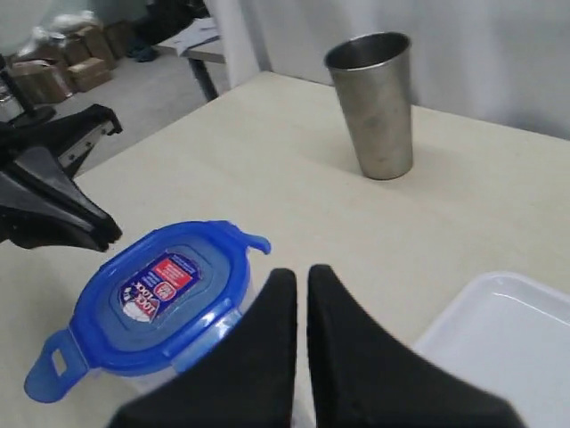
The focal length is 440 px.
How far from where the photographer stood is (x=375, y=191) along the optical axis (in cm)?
53.9

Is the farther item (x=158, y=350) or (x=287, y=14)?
(x=287, y=14)

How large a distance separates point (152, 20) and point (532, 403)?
403.2cm

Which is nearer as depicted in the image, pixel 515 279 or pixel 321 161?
pixel 515 279

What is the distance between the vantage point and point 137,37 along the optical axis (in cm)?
405.2

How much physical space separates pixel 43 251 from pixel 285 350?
2.015 ft

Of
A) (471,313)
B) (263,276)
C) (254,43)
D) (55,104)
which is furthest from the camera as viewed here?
(55,104)

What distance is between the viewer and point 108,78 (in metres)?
3.84

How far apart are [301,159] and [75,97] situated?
141.71 inches

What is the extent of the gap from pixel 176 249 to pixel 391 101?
310 mm

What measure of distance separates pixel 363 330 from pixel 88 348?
0.17 meters

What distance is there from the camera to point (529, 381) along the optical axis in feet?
1.04

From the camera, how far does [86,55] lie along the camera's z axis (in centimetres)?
387.4

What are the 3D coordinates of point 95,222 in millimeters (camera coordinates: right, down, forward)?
(-108, 15, 254)

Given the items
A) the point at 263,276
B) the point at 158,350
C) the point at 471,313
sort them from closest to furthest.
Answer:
the point at 158,350
the point at 471,313
the point at 263,276

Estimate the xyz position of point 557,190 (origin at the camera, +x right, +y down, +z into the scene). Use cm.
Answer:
(29.0, -0.7, 47.2)

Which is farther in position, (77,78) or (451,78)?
(77,78)

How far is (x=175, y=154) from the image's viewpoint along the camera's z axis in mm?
736

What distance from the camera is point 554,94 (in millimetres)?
512

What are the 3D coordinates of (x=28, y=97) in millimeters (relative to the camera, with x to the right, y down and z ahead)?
(-2062, -801, 3581)

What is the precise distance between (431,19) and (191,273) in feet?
1.62

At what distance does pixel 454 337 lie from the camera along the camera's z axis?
0.36m

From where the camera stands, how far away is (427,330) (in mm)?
363
